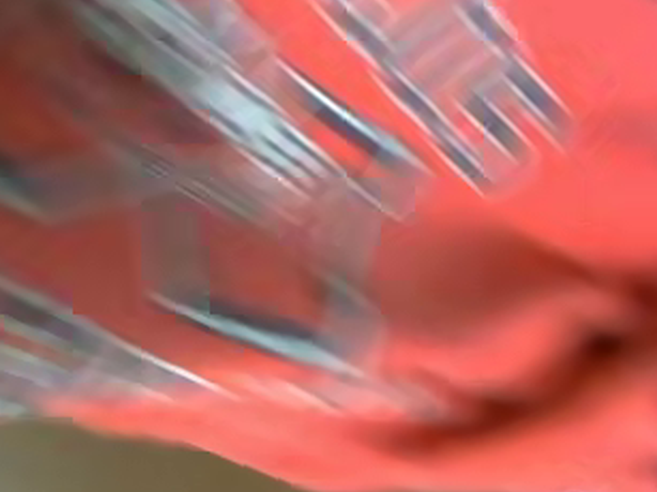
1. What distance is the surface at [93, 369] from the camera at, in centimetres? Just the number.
18
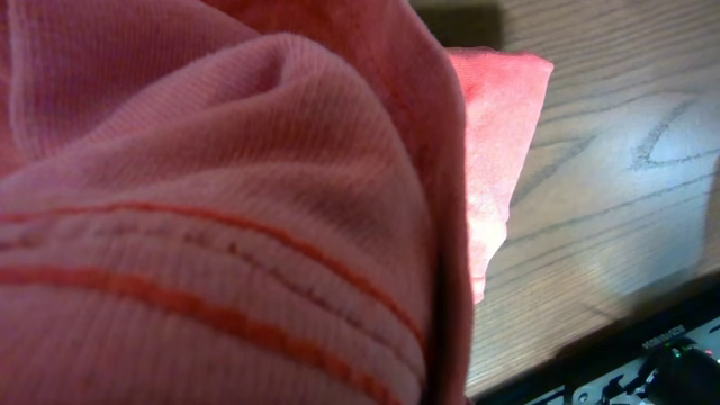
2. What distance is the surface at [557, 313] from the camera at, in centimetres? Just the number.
30
